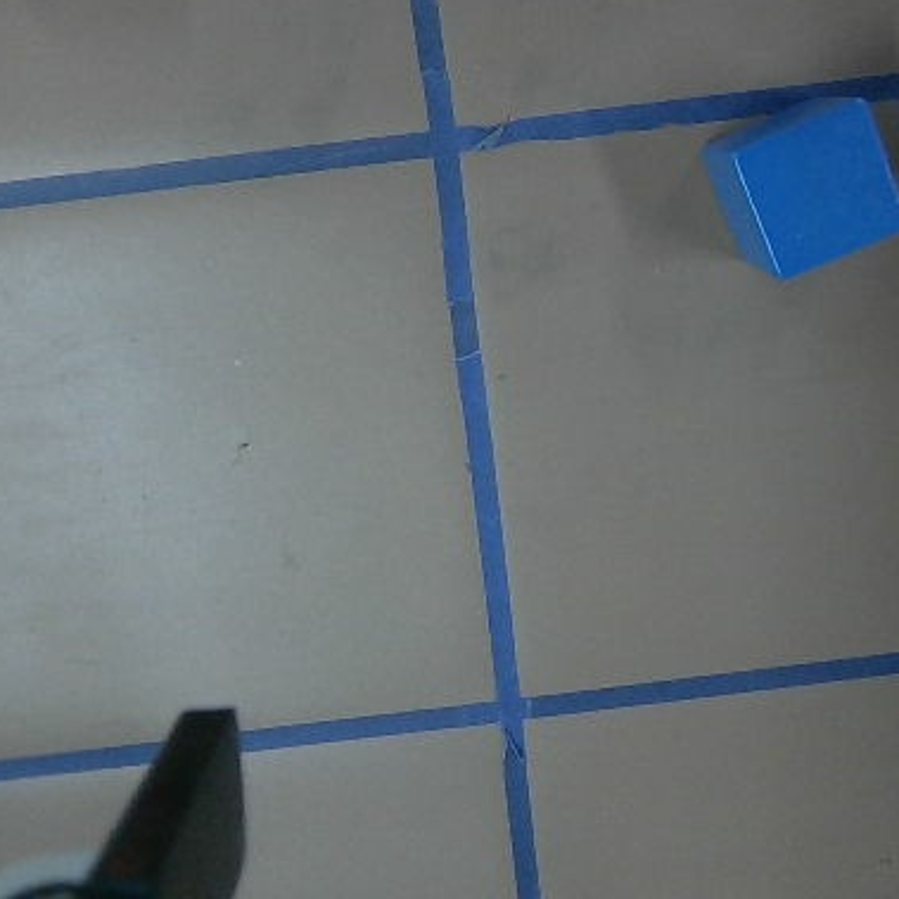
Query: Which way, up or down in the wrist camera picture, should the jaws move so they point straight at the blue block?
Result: up
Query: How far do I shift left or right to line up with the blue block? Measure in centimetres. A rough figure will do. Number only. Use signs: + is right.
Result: +10
